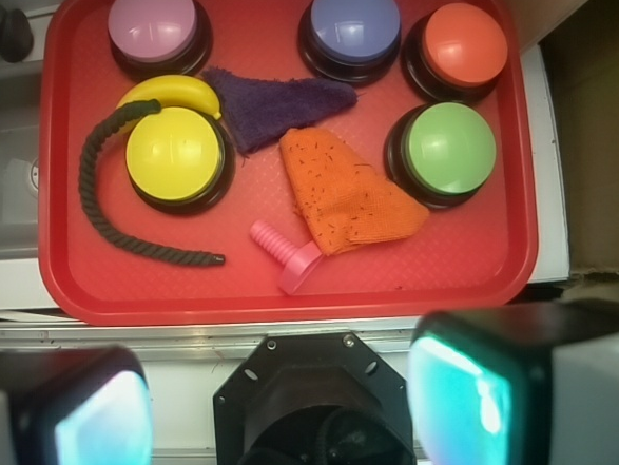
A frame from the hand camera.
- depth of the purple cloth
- 28.0 centimeters.
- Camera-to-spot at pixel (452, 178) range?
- 27.2 centimeters.
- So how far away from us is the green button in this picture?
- 27.2 centimeters.
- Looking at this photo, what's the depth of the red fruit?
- Not visible.
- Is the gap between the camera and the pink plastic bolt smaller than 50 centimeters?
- Yep.
